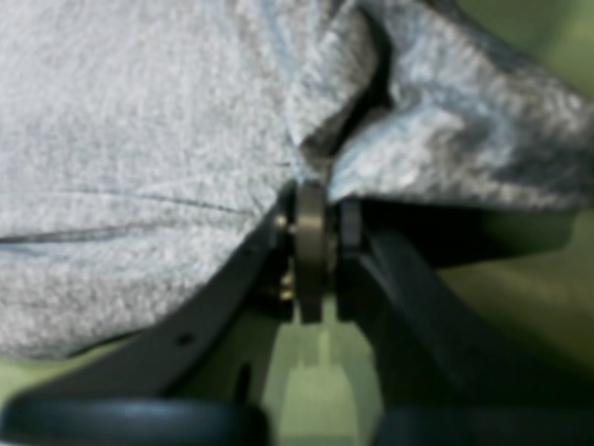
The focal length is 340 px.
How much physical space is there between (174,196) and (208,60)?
0.200 feet

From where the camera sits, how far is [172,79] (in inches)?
6.25

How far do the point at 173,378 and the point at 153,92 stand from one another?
14.6 centimetres

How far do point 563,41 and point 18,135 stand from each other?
259 millimetres

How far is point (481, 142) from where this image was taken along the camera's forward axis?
88 mm

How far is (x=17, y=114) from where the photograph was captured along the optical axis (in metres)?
0.201

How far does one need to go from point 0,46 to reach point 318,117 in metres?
0.227

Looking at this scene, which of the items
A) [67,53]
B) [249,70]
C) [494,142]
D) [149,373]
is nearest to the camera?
[149,373]

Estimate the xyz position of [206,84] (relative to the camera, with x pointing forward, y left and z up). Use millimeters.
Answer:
(151, 38, 60)

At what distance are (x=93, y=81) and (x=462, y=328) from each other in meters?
0.205

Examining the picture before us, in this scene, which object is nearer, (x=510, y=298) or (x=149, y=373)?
(x=149, y=373)

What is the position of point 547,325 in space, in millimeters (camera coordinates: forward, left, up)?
(106, -84, -34)

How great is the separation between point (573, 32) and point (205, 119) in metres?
0.144

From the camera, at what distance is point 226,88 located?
0.146m

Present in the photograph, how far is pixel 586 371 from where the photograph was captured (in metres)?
0.101

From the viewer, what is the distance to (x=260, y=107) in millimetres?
138

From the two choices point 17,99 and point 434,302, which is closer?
point 434,302

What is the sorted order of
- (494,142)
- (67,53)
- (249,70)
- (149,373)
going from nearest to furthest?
(149,373)
(494,142)
(249,70)
(67,53)

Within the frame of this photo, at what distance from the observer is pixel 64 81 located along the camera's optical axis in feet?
0.636

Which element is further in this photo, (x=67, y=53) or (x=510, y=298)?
(x=67, y=53)

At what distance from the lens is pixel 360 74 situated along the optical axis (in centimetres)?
10.4

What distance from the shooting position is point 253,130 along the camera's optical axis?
139 millimetres

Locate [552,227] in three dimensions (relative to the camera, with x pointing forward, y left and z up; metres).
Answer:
(0.108, -0.087, -0.002)
